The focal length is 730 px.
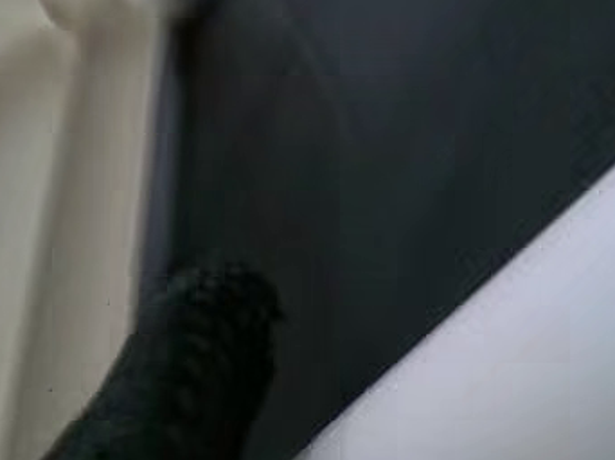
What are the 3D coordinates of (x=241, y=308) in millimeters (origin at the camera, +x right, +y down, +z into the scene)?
(-7, 9, 82)

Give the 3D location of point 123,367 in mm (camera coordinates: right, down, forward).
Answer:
(-18, 14, 72)

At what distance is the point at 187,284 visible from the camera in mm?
83

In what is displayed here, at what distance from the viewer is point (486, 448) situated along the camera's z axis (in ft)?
0.20

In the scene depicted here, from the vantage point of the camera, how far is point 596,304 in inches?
2.42

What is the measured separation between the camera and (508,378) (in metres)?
0.06

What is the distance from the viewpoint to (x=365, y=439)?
2.80 inches

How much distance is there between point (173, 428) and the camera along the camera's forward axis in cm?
6.5

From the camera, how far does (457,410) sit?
6.3cm

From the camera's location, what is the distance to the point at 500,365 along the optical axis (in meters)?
0.06

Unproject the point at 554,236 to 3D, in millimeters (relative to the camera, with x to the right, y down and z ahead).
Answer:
(22, 1, 65)

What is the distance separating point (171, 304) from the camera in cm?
7.9
